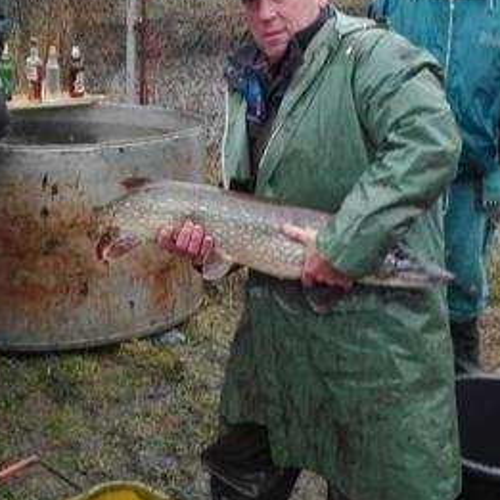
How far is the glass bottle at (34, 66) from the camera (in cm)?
602.7
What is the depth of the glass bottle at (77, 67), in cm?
624.0
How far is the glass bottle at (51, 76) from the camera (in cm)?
643.9
